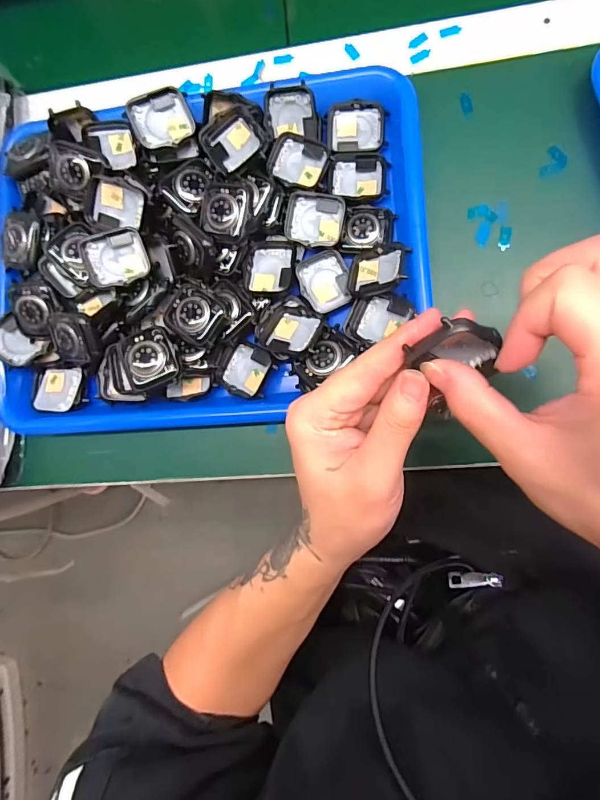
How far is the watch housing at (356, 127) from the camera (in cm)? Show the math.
Edge pixels: (327, 127), (385, 127)
True span ~ 4.3 cm
Span in the image = 385 - 327 = 58 px
Focal length ~ 440 px
Depth = focal length * true span / span in the image = 440 * 4.3 / 58 = 32.6 cm
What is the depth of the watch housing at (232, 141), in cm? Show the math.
Edge pixels: (209, 160), (256, 121)
True span ~ 4.4 cm
Span in the image = sqrt((256 - 209)**2 + (160 - 121)**2) = 61 px
Depth = focal length * true span / span in the image = 440 * 4.4 / 61 = 31.7 cm
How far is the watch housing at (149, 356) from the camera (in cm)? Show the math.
Edge pixels: (147, 329), (147, 393)
True span ~ 4.5 cm
Span in the image = 393 - 329 = 64 px
Depth = focal length * true span / span in the image = 440 * 4.5 / 64 = 30.9 cm
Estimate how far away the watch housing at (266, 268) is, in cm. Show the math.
Edge pixels: (270, 241), (270, 296)
True span ~ 4.1 cm
Span in the image = 296 - 241 = 55 px
Depth = focal length * true span / span in the image = 440 * 4.1 / 55 = 32.8 cm
